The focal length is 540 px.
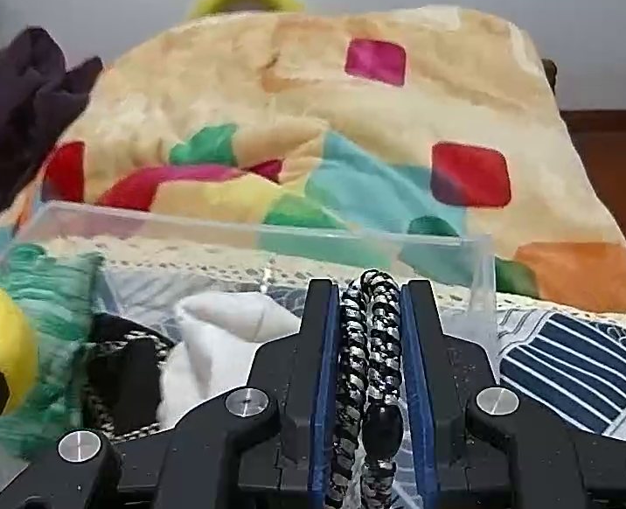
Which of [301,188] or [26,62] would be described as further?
[26,62]

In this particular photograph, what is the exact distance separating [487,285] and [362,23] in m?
0.644

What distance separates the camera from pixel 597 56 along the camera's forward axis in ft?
4.669

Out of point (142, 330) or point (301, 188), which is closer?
point (142, 330)

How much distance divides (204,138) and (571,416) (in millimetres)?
501

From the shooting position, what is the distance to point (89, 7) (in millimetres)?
1441

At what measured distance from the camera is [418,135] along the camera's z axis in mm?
585

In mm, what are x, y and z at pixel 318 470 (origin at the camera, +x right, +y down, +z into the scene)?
(0, 30, 72)

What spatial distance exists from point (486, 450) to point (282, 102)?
60.5 cm

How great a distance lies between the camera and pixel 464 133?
59.5 centimetres

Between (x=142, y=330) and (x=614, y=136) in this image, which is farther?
(x=614, y=136)

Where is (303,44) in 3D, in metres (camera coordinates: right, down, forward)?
(-0.016, -0.295, 0.723)

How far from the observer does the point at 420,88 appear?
668 mm

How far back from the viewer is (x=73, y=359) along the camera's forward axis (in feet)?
0.695

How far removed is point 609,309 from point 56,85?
0.774m

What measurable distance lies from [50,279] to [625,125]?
1.814m

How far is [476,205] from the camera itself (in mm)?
508

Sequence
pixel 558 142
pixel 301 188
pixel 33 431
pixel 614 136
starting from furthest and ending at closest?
pixel 614 136
pixel 558 142
pixel 301 188
pixel 33 431

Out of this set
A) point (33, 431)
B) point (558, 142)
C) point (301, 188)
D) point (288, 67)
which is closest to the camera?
point (33, 431)

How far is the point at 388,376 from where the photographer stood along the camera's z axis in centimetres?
10.0

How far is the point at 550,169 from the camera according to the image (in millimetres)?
539

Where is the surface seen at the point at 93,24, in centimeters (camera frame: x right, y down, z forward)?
(-70.3, -68.6, 147.7)

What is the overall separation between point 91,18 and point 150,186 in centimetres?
130.8
